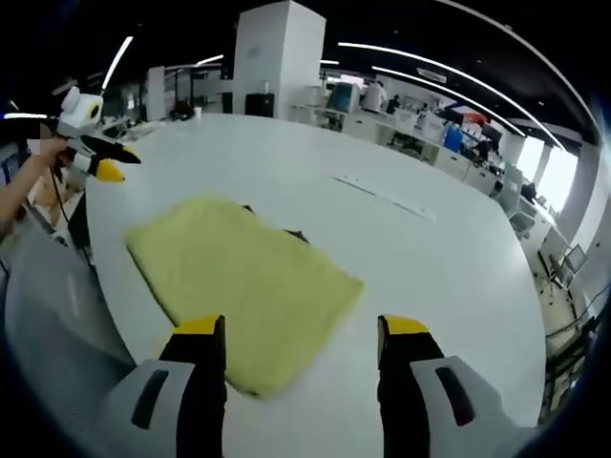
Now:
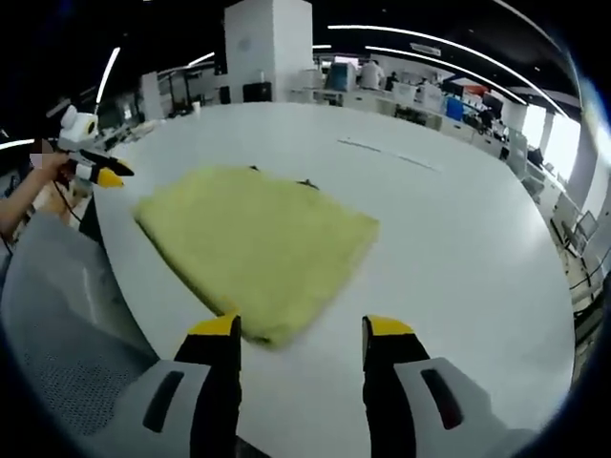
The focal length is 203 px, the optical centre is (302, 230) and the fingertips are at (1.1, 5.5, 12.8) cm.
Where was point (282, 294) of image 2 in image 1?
[268, 352]
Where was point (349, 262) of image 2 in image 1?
[334, 324]
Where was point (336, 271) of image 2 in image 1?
[320, 331]
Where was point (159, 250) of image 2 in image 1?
[150, 285]
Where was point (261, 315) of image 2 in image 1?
[247, 368]
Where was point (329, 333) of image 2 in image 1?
[310, 388]
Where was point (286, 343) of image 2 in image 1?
[272, 396]
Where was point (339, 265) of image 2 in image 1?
[323, 326]
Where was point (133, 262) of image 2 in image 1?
[124, 293]
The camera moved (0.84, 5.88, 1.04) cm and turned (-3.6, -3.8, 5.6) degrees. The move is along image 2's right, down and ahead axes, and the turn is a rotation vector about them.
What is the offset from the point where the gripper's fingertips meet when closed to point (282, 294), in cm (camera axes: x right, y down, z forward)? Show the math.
In image 1: (268, 352)
Lens distortion: too large to triangulate
Estimated depth ≈ 17.9 cm
Right of the camera ≈ -1.8 cm
Down from the camera ≈ 5.9 cm
From the fingertips = (right, down, depth) - fingertips = (-1.8, 5.9, 17.9) - (1.1, 5.5, 12.8) = (-2.9, 0.4, 5.1) cm
If I closed now, would that point be between the fingertips? no
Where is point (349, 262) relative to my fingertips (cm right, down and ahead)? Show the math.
In image 1: (334, 324)
Lens distortion: too large to triangulate
Estimated depth ≈ 20.5 cm
Right of the camera ≈ 5.0 cm
Down from the camera ≈ 3.4 cm
From the fingertips = (right, down, depth) - fingertips = (5.0, 3.4, 20.5) - (1.1, 5.5, 12.8) = (3.9, -2.1, 7.7) cm
If I closed now, would that point be between the fingertips? no
